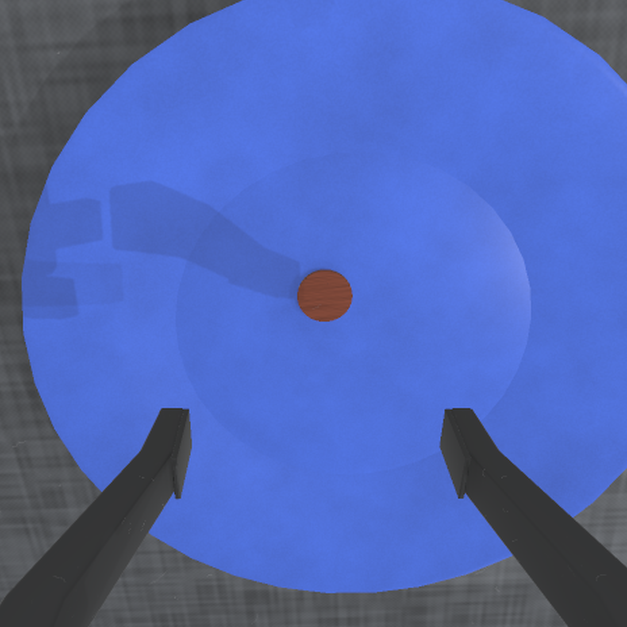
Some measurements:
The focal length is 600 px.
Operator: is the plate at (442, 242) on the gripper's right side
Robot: yep
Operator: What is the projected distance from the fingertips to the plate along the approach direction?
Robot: The forward offset of the plate from the gripper's fingertips along the approach axis is 7.2 centimetres.
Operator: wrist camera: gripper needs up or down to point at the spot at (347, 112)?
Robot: From the wrist cam's viewpoint, getting the tool on the spot at (347, 112) means going up.
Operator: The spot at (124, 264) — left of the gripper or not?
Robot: yep
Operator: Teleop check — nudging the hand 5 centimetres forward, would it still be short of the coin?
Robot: yep
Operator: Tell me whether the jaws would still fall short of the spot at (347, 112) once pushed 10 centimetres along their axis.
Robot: nope
